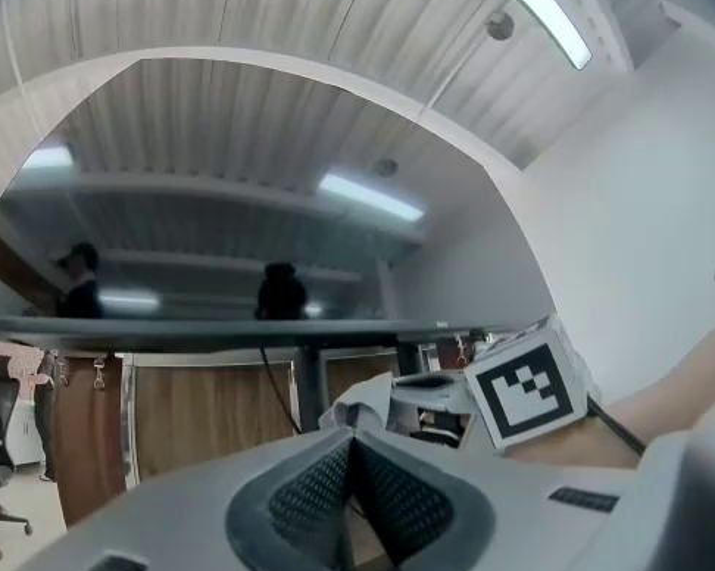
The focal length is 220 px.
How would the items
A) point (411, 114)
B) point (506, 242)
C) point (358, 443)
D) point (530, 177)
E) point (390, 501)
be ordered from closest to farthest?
point (390, 501)
point (358, 443)
point (506, 242)
point (411, 114)
point (530, 177)

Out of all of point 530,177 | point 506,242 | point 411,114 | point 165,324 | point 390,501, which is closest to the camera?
point 390,501

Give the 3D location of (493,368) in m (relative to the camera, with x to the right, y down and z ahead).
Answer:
(0.092, 0.054, 0.129)

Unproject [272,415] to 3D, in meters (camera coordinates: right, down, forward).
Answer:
(-0.182, 0.276, 0.404)

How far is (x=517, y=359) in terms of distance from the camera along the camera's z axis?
12.2 cm

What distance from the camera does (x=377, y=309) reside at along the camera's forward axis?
0.851 feet

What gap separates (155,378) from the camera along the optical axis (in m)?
0.35

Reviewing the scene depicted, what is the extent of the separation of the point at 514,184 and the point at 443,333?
3163 mm

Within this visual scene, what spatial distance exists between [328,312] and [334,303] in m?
0.01

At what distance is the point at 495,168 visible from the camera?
2.33 m

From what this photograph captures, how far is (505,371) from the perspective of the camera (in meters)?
0.12

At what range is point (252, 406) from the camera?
0.40m

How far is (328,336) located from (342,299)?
0.05 meters

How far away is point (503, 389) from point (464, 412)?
0.04 metres

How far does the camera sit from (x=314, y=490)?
6.3cm

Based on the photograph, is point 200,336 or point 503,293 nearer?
point 200,336

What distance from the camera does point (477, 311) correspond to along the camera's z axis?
0.35 m

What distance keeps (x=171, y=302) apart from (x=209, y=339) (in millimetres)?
51

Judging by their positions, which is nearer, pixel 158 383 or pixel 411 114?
pixel 158 383

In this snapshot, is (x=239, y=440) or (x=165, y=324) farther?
(x=239, y=440)

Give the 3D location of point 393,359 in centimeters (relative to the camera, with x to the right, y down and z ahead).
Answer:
(9.6, 19.4, 55.3)

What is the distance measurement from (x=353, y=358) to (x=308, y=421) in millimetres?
229

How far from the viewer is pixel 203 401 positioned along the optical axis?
36.7 cm
